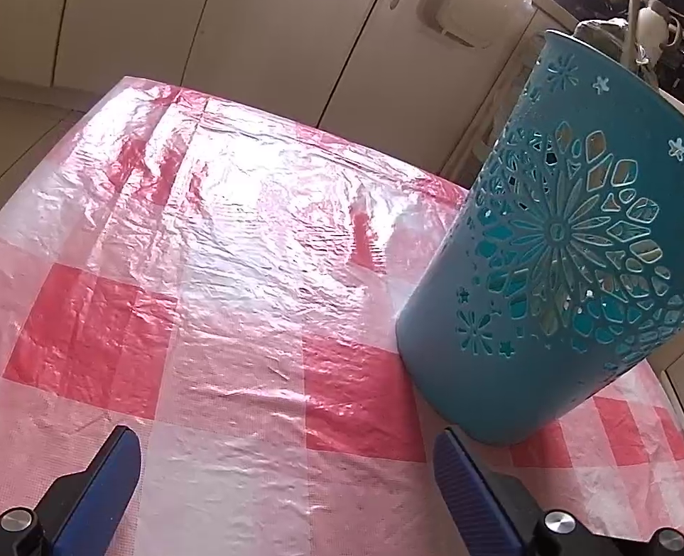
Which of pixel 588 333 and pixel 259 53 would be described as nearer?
pixel 588 333

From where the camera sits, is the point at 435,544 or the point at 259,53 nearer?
the point at 435,544

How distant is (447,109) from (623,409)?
0.959 meters

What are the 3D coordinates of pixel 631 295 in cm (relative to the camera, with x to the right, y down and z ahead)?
(9.8, 0.3, 12.3)

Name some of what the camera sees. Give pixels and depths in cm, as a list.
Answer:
- blue cut-out basket (572,295): 13.5 cm
- red-and-white checked table (231,351): 16.2 cm

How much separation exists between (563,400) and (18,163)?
1.054m

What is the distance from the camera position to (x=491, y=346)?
0.532 ft

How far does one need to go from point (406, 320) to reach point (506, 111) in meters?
0.978

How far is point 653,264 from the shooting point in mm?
115

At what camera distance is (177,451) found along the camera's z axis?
123 millimetres

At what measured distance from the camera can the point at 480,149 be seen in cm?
105.5

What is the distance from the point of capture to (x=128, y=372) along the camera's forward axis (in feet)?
0.438

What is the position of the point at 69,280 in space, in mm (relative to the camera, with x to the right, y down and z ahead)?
(-104, -1, 145)

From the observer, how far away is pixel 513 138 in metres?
0.151

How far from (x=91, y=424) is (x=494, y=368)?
0.486ft

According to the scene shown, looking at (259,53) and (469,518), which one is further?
(259,53)

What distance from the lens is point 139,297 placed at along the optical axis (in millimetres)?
158

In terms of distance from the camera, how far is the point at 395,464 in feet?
0.522
